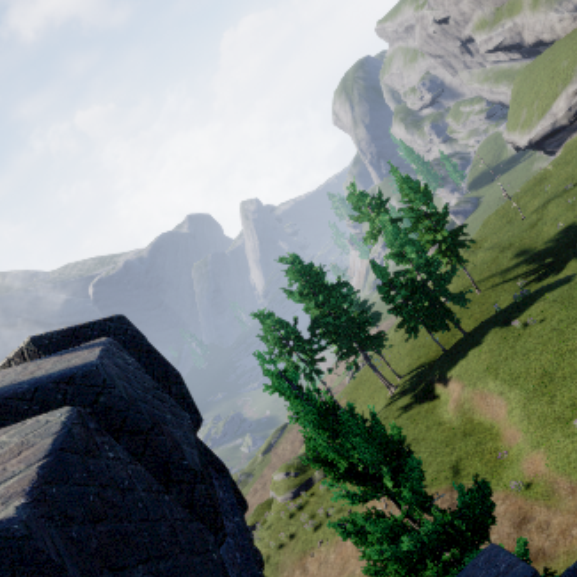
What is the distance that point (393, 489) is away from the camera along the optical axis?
38.8 feet

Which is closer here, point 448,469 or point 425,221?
point 448,469

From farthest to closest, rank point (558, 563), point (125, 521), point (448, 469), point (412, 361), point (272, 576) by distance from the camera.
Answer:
point (412, 361)
point (272, 576)
point (448, 469)
point (558, 563)
point (125, 521)

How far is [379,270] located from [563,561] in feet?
72.8

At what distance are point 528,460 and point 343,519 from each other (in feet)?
57.6

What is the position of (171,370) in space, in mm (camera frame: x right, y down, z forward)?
(-1572, 1117, 7478)

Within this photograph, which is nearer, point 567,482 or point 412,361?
point 567,482

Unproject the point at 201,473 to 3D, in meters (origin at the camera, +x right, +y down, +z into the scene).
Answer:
(-0.70, 1.50, 4.45)

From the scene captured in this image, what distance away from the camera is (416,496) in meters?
11.5

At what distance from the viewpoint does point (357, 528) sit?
464 inches

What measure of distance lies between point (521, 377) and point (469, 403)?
3955mm

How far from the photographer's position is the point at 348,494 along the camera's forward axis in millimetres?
11607

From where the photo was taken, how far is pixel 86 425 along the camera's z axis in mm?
2905

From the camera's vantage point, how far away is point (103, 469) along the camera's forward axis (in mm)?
2638

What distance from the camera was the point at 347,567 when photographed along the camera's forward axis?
104ft

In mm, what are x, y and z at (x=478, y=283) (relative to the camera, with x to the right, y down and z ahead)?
(16598, -240, 50492)

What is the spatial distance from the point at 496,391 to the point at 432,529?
23.0m

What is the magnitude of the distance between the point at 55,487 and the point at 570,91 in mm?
78454

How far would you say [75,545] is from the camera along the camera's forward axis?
6.17 feet

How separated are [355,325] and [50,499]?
130ft

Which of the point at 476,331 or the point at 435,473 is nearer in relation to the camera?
the point at 435,473

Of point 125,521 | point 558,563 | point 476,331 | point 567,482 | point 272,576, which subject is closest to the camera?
point 125,521

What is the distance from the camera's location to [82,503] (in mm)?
2175
